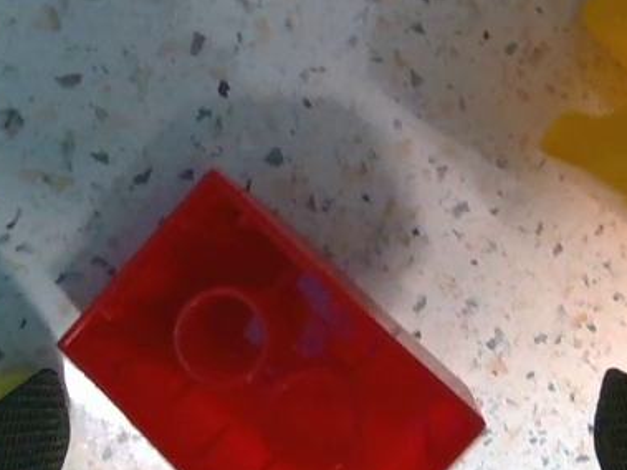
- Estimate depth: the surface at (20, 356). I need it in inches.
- approx. 3.7 in
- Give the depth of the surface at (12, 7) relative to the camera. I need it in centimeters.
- approx. 7.7 cm
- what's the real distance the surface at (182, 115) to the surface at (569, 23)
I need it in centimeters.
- approx. 6.5 cm
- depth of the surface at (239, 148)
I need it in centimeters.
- approx. 9.3 cm
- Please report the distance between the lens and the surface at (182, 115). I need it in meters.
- approx. 0.089 m
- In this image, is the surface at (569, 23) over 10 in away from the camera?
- no
